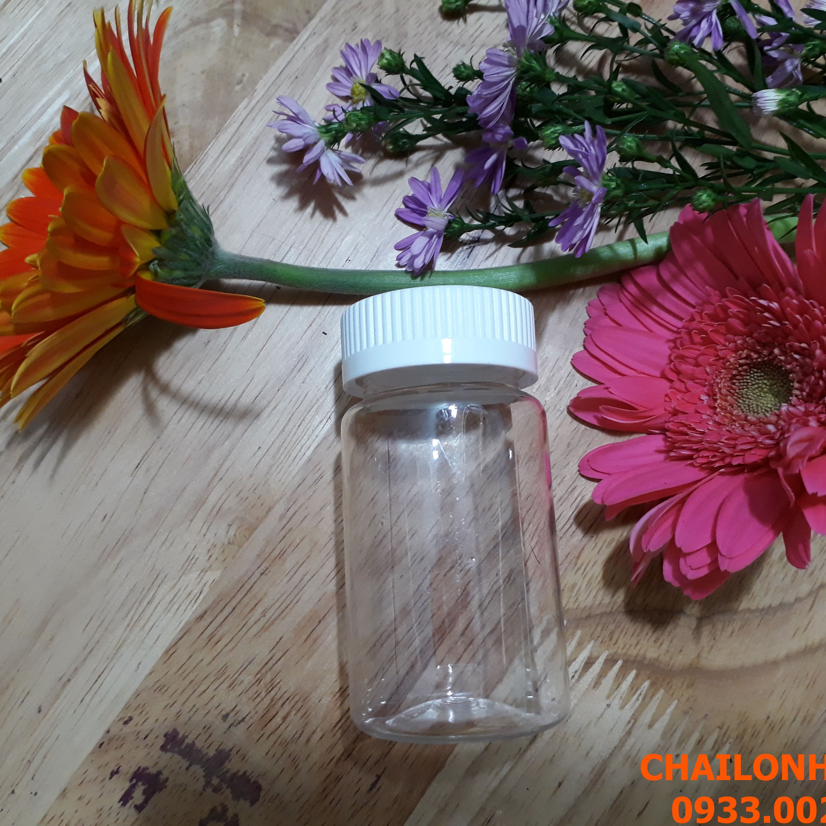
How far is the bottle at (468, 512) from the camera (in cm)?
19.3
